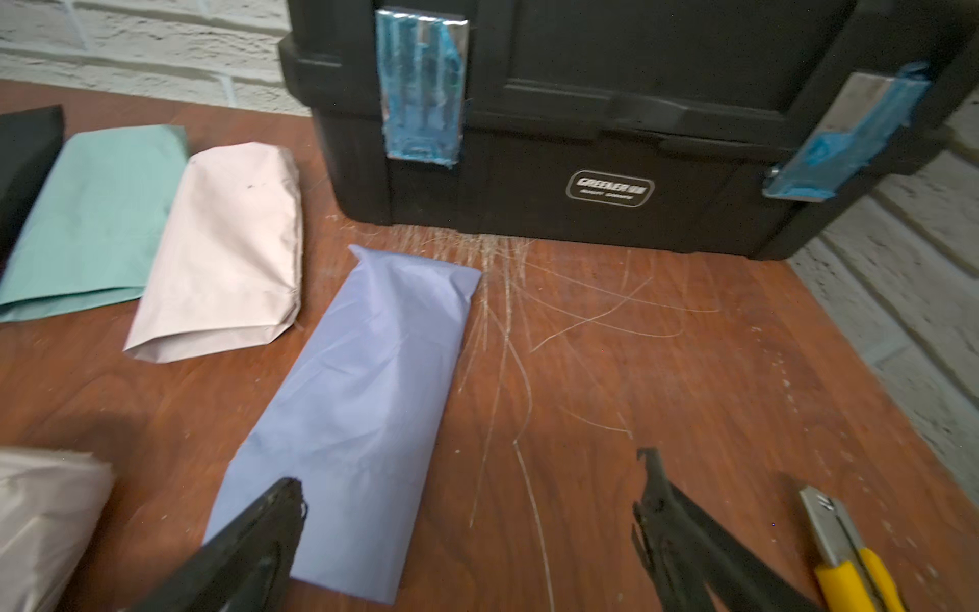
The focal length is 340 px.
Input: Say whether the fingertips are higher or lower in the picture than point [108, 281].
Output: Lower
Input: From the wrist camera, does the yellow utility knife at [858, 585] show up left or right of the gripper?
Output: Right
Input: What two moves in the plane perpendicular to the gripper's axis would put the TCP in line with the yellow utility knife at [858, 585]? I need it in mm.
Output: Right: 166 mm and down: 82 mm
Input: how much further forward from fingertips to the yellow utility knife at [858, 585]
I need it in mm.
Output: Around 22 mm
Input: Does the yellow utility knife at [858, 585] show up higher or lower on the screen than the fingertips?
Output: Lower
